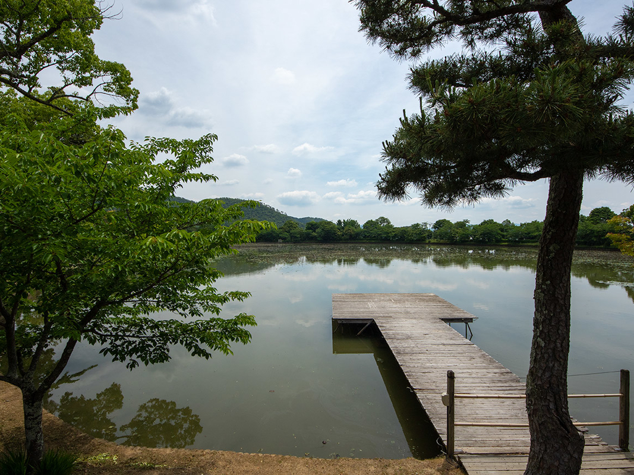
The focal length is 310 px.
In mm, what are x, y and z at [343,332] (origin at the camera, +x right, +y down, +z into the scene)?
(877, 3125, 10178)

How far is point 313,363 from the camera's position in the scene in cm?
791

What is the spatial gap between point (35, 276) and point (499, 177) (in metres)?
4.45

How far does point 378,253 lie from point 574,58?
1448 inches

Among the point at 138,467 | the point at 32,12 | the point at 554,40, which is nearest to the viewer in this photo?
the point at 554,40

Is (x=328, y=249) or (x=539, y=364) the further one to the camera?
(x=328, y=249)

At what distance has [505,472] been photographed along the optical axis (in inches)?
138

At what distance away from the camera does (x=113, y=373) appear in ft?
24.7

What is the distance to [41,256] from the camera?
250cm

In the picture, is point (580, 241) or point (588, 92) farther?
point (580, 241)

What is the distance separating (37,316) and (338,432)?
11566 mm

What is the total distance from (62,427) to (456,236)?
52601 mm

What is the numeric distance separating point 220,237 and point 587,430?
5.48 metres

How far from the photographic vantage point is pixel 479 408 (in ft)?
16.1

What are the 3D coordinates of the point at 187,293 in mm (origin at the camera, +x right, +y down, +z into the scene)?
(-1907, 829, 4613)

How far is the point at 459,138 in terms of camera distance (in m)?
2.06

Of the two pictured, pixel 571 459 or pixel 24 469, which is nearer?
pixel 571 459

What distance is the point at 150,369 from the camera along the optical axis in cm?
773

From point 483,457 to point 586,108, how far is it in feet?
13.6

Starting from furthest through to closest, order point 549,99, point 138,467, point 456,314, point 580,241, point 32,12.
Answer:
point 580,241
point 456,314
point 32,12
point 138,467
point 549,99

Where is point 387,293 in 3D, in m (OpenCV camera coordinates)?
(3.03, 2.41, 13.21)

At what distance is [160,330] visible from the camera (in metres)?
4.14

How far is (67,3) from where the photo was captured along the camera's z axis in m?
6.25
